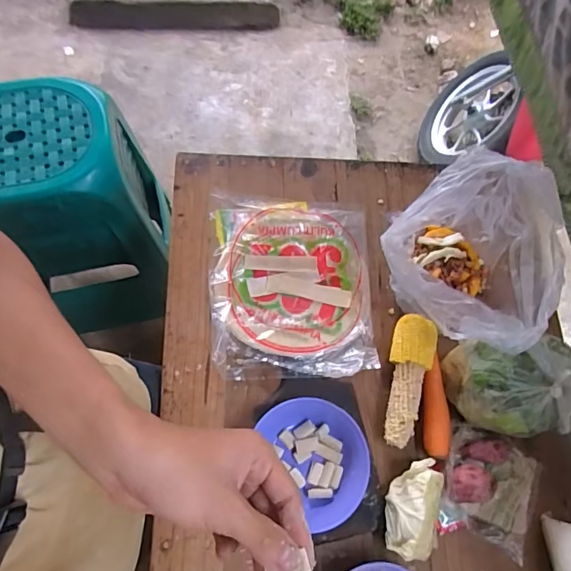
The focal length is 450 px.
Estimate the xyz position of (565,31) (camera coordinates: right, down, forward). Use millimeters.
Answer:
(628, -569, 1015)

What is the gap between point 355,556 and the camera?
22.20 inches

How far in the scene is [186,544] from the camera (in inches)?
21.58

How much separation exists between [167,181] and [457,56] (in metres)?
1.718

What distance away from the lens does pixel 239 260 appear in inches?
26.39

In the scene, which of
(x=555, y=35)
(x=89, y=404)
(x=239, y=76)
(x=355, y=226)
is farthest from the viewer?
(x=239, y=76)

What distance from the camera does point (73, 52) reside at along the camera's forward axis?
1.973 m

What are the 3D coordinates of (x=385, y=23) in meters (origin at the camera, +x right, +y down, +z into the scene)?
(0.497, -1.296, 2.253)

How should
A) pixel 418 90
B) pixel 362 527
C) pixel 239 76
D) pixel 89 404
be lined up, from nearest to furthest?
1. pixel 89 404
2. pixel 362 527
3. pixel 239 76
4. pixel 418 90

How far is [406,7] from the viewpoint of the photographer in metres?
2.291

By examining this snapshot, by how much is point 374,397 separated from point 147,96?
5.413ft

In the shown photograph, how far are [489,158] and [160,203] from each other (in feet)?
3.021

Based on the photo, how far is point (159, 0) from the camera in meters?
2.021

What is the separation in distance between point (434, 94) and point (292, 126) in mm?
866

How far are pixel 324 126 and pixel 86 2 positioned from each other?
3.860 feet

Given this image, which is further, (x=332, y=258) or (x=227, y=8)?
(x=227, y=8)

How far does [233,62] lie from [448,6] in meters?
1.291

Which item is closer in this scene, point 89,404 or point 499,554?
point 89,404

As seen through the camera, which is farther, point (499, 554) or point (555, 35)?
point (555, 35)

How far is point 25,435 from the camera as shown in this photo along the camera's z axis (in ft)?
1.178

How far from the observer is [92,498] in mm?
390

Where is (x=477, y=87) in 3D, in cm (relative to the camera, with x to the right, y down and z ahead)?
(75.1, -77.3, 176.8)

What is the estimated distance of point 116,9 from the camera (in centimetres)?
201.4
